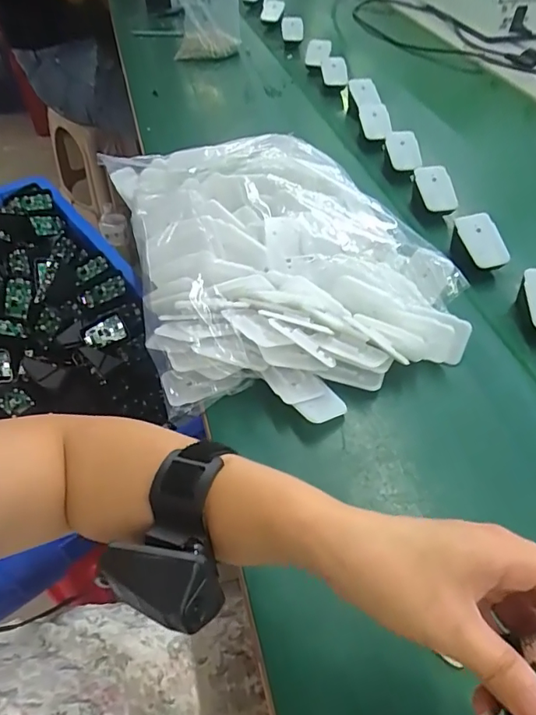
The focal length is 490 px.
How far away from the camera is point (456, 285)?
1.506 feet

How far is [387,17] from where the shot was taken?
1.025 m

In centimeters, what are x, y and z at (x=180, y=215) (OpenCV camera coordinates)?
(-8.6, -14.0, 47.8)

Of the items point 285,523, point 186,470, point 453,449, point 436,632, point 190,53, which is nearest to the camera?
point 436,632

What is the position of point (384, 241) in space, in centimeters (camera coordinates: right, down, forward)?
(11.1, -11.1, 46.2)

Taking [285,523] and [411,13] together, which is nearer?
[285,523]

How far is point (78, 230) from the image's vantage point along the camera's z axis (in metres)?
0.751

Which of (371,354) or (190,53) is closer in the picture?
(371,354)

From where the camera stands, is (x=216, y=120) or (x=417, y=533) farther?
(x=216, y=120)

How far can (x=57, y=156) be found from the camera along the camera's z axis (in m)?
1.540

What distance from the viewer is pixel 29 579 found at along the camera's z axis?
1.761 feet

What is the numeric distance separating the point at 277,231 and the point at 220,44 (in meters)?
0.612

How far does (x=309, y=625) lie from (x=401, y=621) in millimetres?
151

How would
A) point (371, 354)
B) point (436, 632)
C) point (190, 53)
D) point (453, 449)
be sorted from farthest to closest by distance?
1. point (190, 53)
2. point (371, 354)
3. point (453, 449)
4. point (436, 632)

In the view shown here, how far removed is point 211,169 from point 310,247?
6.01 inches

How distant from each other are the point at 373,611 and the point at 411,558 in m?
0.029

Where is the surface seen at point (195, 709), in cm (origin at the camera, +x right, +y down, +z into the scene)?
(-5.7, 27.7, 38.4)

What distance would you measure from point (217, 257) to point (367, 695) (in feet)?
1.156

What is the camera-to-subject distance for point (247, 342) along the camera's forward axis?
17.44 inches

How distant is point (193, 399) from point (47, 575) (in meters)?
0.309

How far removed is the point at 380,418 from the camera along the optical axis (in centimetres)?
41.8

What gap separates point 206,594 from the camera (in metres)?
0.241

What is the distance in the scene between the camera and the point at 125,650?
0.402 m
